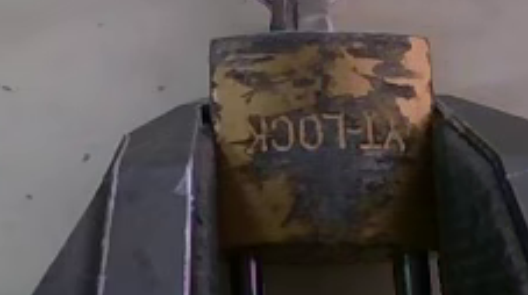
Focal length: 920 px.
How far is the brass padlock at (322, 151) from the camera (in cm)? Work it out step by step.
Physical size ≈ 2.2 cm
Opposite edges: (322, 33), (322, 247)
Size in the image = 247 - 33 = 214 px
Distance = focal length × physical size / size in the image = 920 × 2.2 / 214 = 9.5 cm
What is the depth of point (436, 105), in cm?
9.4
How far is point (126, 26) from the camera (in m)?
0.113
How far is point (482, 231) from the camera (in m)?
0.076
